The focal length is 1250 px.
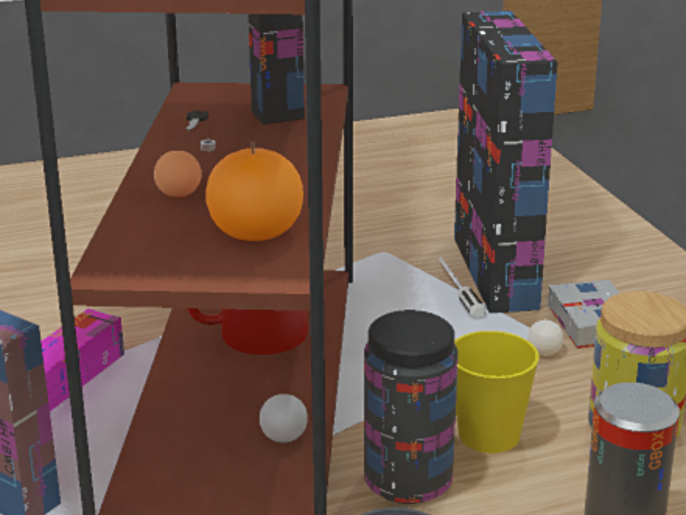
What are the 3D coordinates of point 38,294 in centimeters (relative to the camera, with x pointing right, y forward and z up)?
(-34.1, 140.5, -4.1)

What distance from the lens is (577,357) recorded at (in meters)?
1.281

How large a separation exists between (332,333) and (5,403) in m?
0.397

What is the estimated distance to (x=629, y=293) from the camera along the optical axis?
45.02 inches

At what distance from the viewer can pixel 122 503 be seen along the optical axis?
41.54 inches

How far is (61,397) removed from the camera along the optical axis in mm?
1209

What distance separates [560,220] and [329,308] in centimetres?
38.2

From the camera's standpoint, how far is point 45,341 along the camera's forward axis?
4.026 ft

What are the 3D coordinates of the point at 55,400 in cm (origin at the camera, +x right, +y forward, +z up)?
(-27.4, 120.2, -13.6)

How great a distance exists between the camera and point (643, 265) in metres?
1.460

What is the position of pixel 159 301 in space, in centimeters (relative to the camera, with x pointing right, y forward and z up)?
(-13.5, 92.0, -3.2)

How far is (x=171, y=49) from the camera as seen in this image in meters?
1.307

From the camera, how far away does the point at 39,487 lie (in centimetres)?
104.8

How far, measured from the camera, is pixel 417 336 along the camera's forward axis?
1.024m
